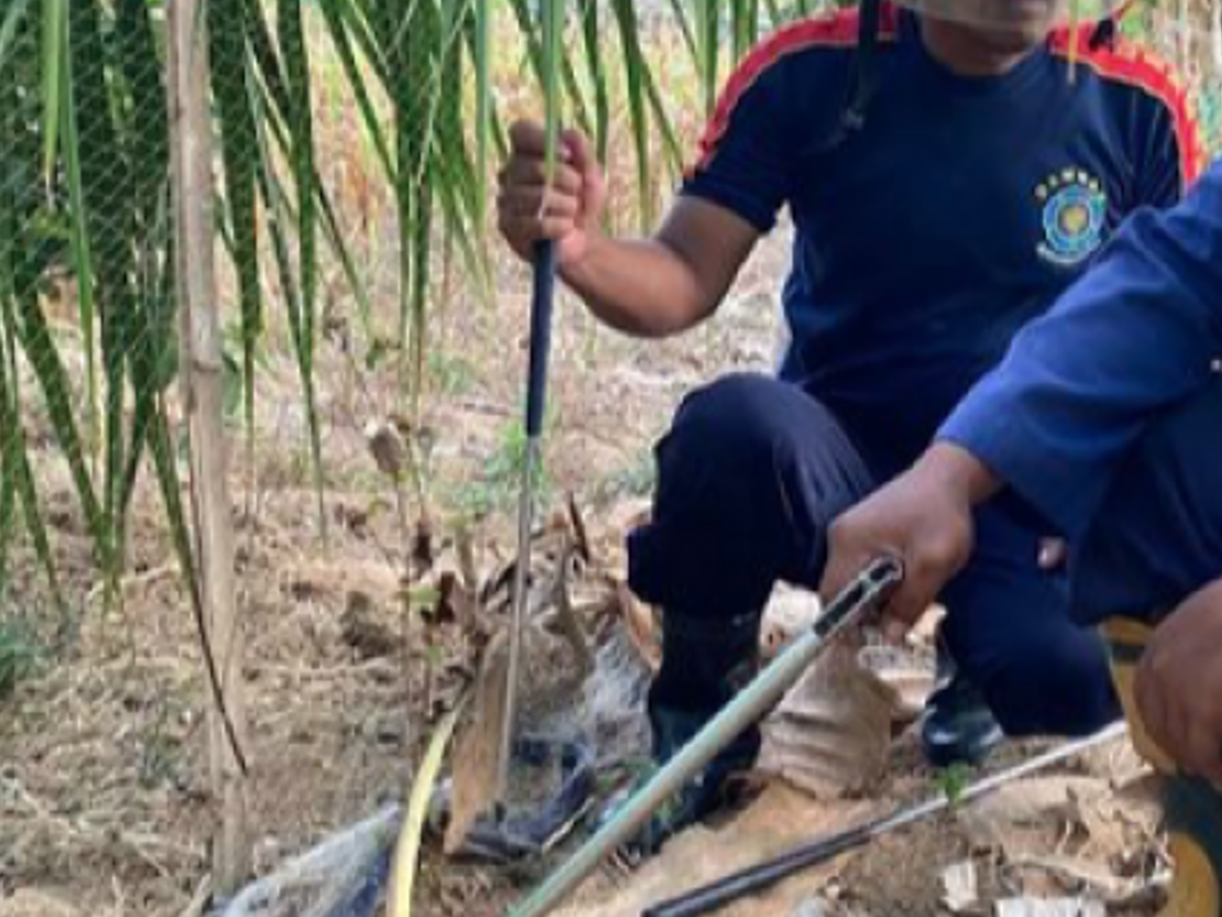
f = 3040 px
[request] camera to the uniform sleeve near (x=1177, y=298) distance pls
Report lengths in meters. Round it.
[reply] Roughly 2.65 meters from the viewpoint.
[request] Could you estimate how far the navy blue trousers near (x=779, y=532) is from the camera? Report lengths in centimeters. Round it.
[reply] 309 centimeters.
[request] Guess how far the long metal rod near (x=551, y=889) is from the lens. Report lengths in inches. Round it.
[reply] Its depth is about 93 inches.
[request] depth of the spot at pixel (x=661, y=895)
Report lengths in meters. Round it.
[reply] The camera is 2.95 meters from the spot at pixel (x=661, y=895).
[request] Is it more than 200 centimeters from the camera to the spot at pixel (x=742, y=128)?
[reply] Yes
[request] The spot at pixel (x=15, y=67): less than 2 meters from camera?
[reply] No
